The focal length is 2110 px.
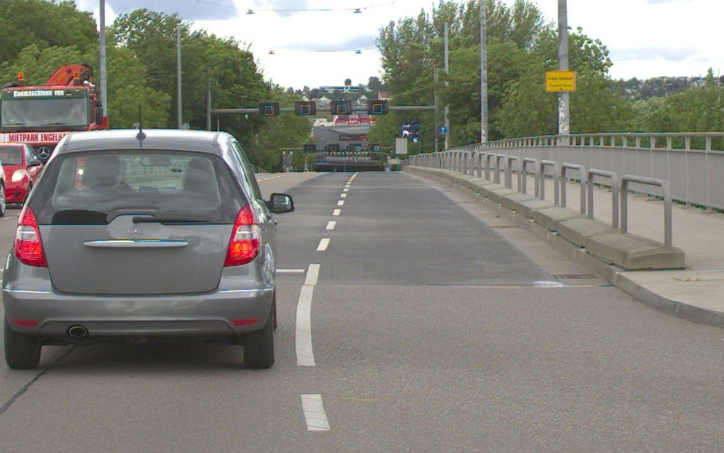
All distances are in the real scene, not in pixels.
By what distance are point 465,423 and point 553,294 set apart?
9089 mm

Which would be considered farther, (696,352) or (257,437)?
(696,352)

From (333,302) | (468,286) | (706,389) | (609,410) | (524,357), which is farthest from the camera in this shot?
(468,286)

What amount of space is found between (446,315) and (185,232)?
5.72 m

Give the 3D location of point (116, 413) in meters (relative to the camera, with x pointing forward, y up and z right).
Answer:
(11.99, -1.05, -1.39)

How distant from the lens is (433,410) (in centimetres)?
1217

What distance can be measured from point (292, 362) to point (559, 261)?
1231cm

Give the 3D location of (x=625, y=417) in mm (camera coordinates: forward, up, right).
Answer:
(11897, -1067, 1483)

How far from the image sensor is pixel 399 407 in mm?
12305

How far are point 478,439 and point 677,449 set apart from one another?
3.42ft

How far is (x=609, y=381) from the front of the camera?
13.5m

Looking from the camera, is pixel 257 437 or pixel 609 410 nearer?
pixel 257 437

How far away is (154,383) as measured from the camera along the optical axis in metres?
13.2

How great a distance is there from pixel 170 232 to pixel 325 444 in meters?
2.44

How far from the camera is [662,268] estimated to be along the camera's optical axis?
2200 cm

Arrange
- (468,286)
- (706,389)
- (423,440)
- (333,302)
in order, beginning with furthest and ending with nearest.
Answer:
(468,286) > (333,302) > (706,389) > (423,440)

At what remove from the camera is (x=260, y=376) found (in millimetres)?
13231

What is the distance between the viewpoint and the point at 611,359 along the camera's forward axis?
14801 millimetres

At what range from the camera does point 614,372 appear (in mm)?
13975

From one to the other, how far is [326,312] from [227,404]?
6.08 metres

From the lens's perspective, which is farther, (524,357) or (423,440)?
(524,357)

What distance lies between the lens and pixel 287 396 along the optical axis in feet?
41.6

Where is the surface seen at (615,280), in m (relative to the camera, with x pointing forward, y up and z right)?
(22.80, -0.58, 2.75)
